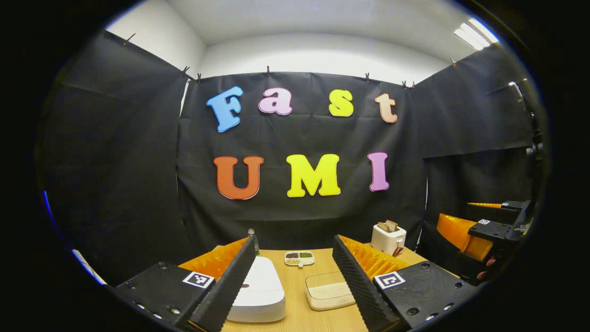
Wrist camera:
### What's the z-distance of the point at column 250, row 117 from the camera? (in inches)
39.8

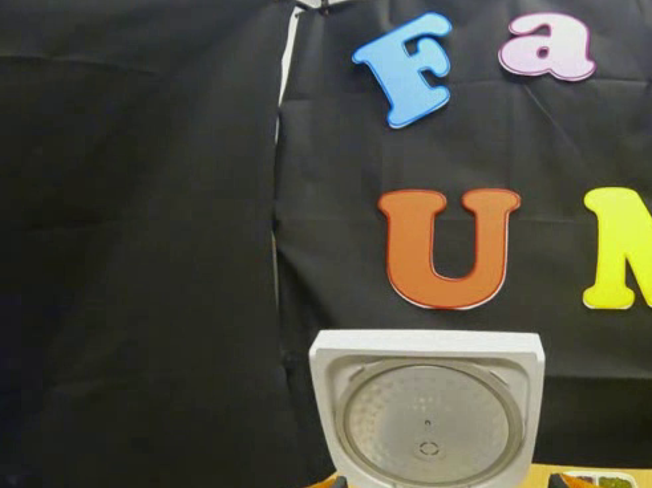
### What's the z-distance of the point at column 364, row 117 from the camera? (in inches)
39.0

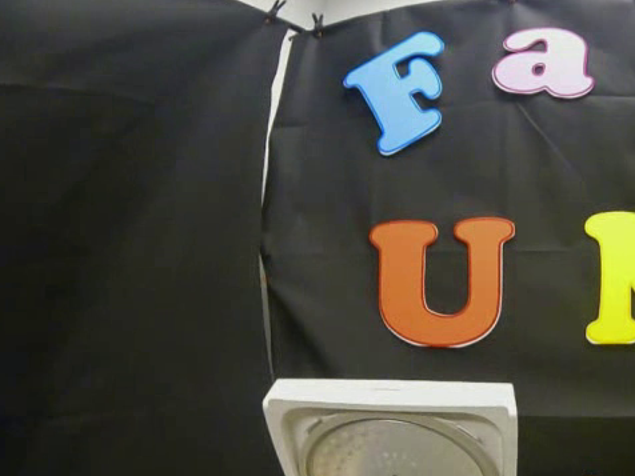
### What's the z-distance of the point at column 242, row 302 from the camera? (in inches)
37.6

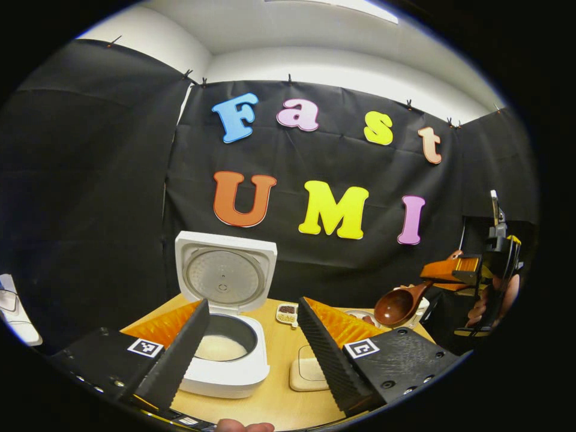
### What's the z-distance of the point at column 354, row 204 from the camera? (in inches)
35.1

